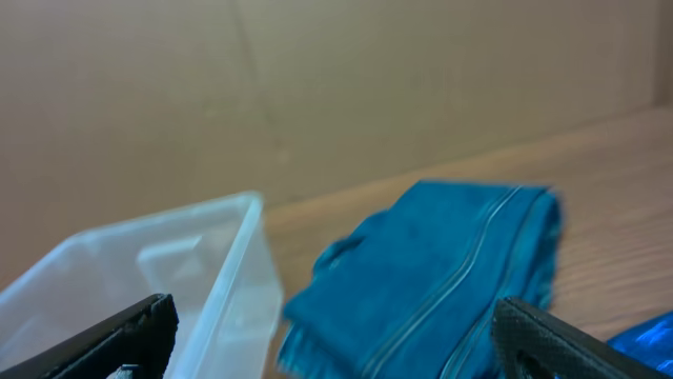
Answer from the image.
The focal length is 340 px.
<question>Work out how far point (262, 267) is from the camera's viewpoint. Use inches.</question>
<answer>15.6 in</answer>
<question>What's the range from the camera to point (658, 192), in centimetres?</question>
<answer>40.9 cm</answer>
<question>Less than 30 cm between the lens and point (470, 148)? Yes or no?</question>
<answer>No</answer>
